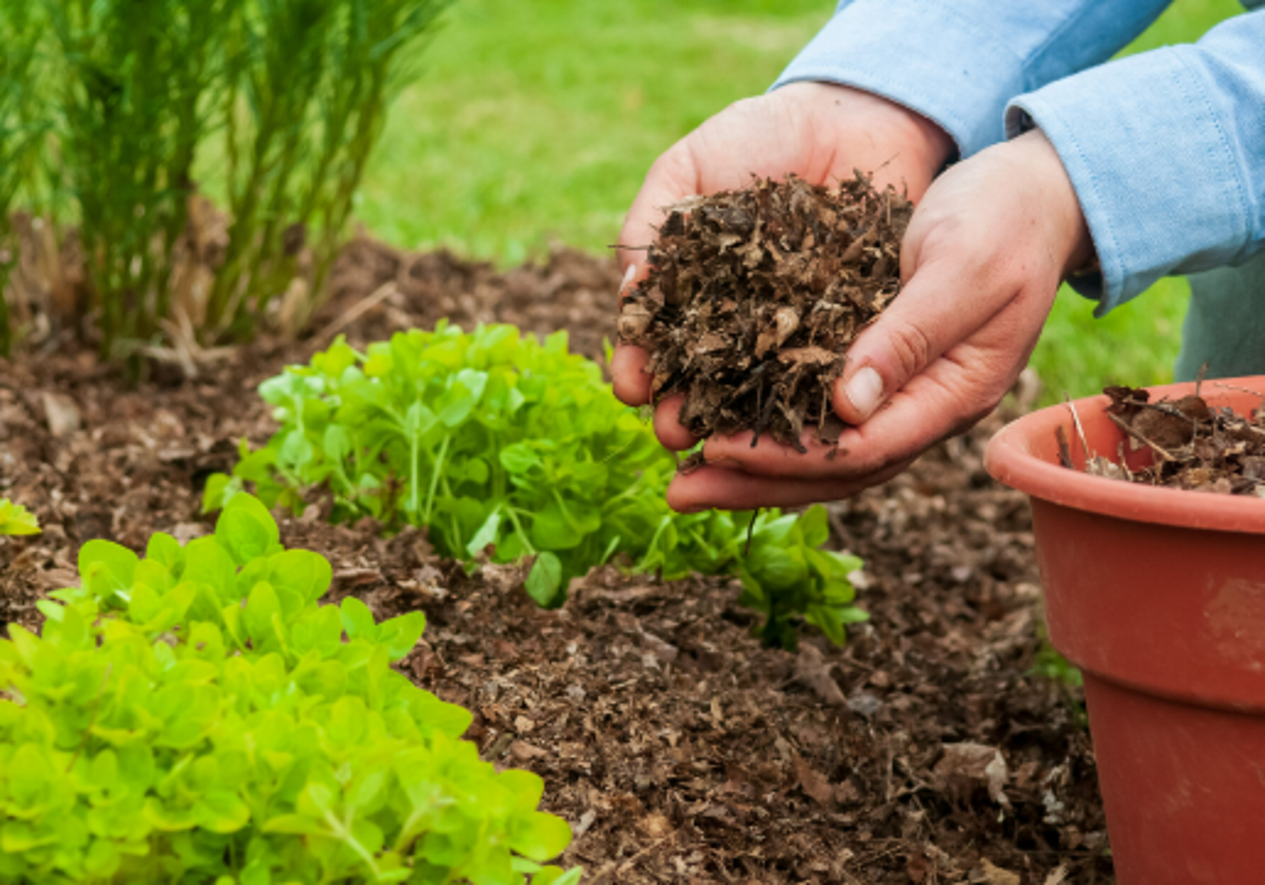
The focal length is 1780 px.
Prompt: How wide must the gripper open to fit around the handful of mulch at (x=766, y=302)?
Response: 111 mm or so.

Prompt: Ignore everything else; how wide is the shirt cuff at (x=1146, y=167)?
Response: Looks like 91 mm.

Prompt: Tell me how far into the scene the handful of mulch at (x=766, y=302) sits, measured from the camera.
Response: Close to 704 mm.

